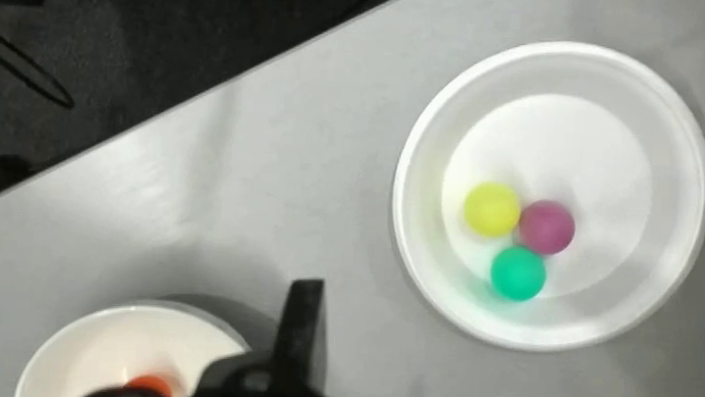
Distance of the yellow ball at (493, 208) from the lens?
about 512 millimetres
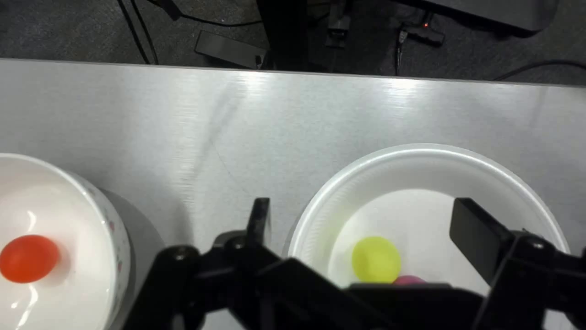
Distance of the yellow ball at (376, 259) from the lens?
about 262 millimetres
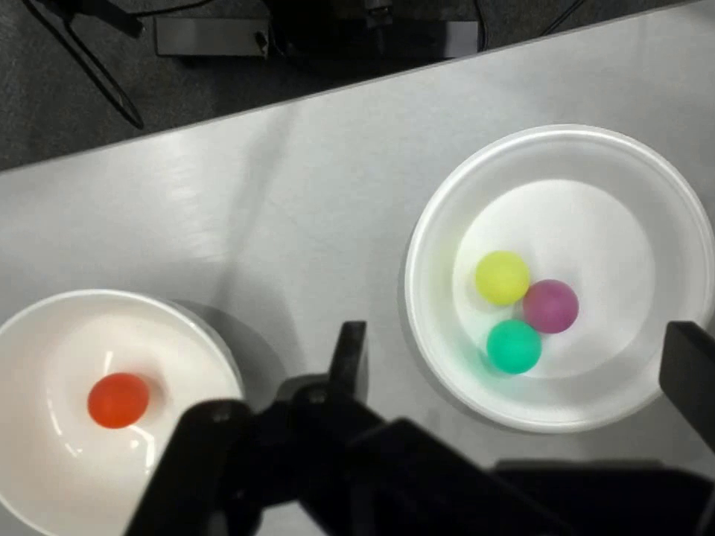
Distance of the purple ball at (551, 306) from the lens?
about 373 millimetres
